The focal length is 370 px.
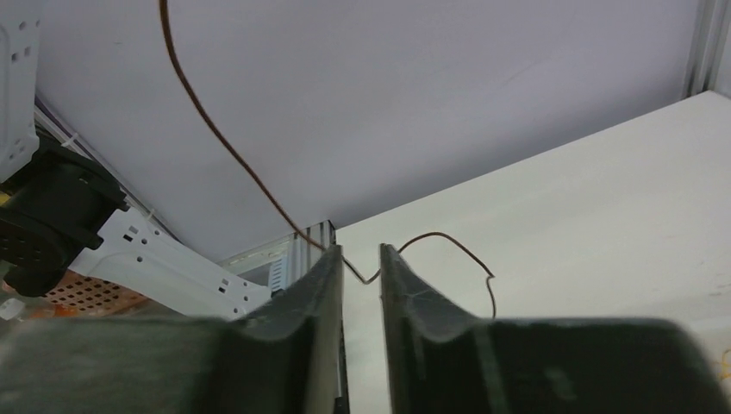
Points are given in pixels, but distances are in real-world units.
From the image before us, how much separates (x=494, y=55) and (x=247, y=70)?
0.393 metres

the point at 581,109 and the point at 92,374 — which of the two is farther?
the point at 581,109

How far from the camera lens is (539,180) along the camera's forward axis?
2.076ft

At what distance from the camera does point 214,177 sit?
681mm

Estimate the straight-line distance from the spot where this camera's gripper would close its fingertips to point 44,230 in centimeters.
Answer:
29.9

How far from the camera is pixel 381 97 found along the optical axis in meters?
0.624

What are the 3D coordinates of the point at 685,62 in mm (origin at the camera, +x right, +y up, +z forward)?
(564, 255, 647)

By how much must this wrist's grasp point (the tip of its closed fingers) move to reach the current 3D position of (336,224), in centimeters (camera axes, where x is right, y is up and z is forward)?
(-5.5, -1.8, 63.5)

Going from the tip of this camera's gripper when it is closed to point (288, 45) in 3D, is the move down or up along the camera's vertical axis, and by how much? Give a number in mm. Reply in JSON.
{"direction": "up", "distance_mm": 260}

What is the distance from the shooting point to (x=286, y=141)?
65.4 cm

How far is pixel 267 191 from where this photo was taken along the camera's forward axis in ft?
2.335

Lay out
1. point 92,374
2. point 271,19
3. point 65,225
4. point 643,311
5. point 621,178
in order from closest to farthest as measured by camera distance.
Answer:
point 92,374 < point 65,225 < point 643,311 < point 271,19 < point 621,178

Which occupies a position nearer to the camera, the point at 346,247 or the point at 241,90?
the point at 241,90

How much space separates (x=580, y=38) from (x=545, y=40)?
60 millimetres

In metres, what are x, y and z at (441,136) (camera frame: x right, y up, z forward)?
(0.143, 0.131, 0.684)

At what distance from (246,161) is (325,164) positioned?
14.2 centimetres

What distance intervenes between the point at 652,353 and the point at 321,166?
0.676m

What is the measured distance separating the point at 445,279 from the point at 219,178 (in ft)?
1.439

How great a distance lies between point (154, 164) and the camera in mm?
650

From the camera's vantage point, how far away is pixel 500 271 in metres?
0.536

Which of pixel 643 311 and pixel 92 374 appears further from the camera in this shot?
pixel 643 311

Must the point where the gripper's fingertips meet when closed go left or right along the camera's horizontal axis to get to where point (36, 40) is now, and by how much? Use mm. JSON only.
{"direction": "left", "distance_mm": 217}

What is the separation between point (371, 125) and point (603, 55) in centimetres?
40.9

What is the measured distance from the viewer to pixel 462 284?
0.543 meters

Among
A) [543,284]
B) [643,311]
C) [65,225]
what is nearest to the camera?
[65,225]

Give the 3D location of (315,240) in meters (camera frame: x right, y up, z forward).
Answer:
(-0.096, -0.063, 0.740)

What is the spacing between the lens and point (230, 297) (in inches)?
16.21
